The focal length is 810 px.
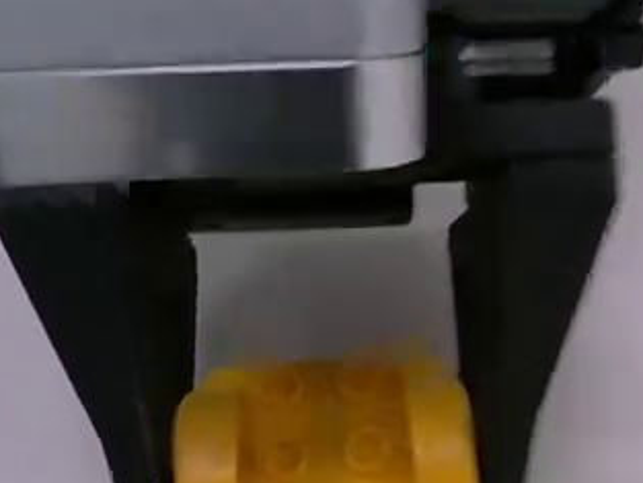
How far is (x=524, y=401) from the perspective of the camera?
0.137 meters

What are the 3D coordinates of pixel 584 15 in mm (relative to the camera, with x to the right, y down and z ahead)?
(39, -33, 122)

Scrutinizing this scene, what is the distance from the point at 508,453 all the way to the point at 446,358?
0.053 metres

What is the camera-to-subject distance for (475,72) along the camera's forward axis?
129mm

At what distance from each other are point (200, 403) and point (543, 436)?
79mm

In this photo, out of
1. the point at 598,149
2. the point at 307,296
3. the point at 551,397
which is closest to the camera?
the point at 598,149

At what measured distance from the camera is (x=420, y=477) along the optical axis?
5.67 inches

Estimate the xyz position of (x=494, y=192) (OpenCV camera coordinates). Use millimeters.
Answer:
(29, -8, 135)

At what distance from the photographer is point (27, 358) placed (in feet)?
0.653

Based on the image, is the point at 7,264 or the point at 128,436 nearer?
the point at 128,436

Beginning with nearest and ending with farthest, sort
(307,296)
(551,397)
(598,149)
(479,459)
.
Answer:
(598,149), (479,459), (551,397), (307,296)

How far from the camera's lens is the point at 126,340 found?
0.438ft

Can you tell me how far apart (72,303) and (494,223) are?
70 millimetres

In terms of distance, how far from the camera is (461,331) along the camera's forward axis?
17.0cm

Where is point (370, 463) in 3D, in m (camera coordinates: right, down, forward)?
(0.009, 0.042, 0.150)

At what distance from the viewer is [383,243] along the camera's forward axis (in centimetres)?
21.8

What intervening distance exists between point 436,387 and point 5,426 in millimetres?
102

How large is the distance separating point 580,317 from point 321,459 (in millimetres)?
83

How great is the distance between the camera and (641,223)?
21.8 cm

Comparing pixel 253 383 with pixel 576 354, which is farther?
pixel 576 354

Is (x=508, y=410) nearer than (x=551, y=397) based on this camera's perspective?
Yes

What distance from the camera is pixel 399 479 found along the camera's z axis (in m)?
0.150
